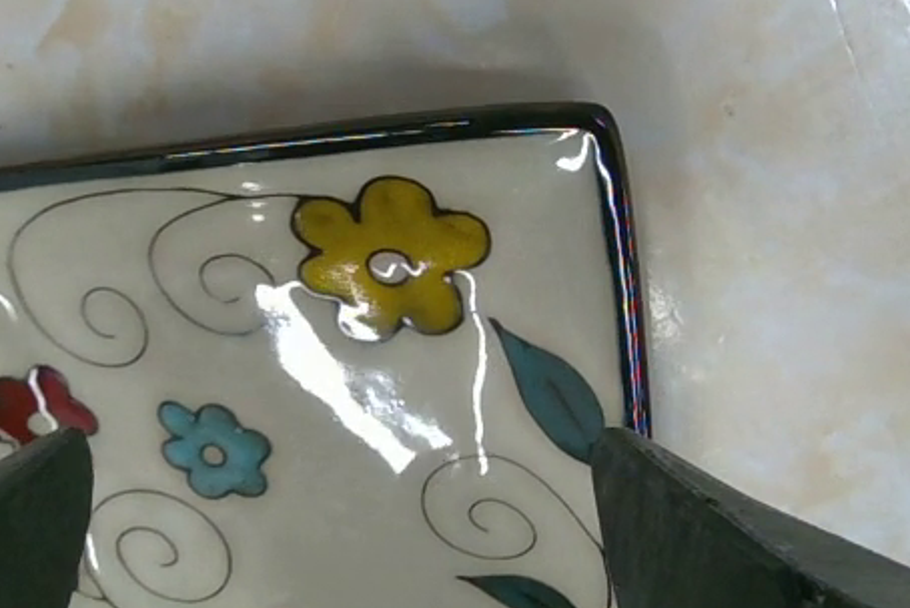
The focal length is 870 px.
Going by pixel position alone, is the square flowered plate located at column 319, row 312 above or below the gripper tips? Above.
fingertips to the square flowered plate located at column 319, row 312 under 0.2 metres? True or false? True.
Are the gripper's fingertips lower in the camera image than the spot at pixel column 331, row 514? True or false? False.
